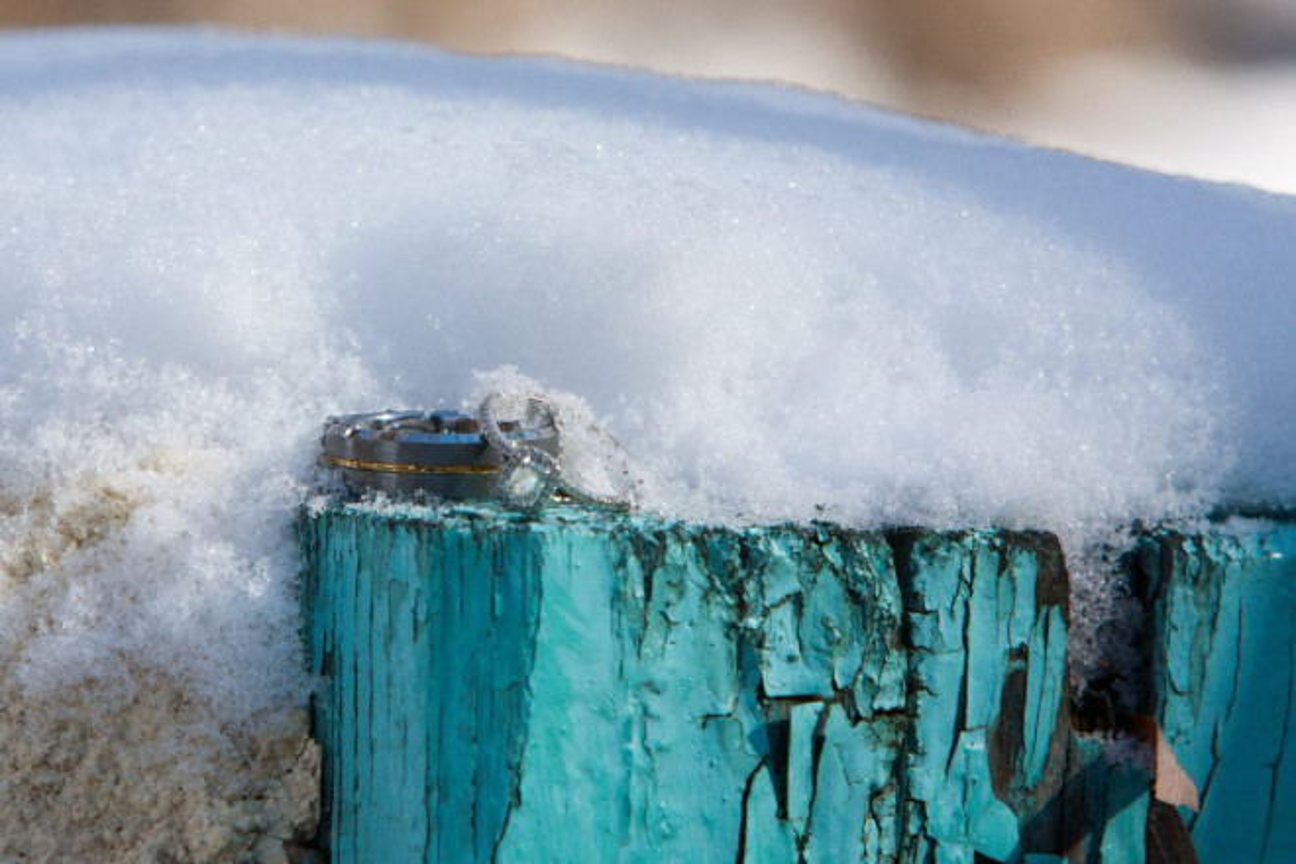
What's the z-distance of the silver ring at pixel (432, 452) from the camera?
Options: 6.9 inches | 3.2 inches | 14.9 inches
6.9 inches
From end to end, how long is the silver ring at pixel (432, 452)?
0.9 inches
